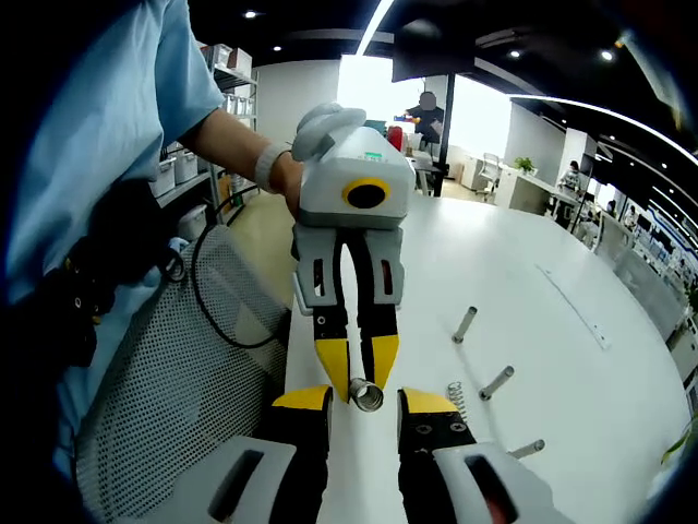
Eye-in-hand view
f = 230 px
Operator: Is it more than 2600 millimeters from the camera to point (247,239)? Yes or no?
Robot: no
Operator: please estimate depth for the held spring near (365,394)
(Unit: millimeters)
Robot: 130 millimeters
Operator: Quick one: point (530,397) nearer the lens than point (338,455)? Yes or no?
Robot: no
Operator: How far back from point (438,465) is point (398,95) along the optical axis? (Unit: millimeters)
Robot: 3079 millimeters
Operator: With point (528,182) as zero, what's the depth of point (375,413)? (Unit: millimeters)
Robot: -2441 millimeters
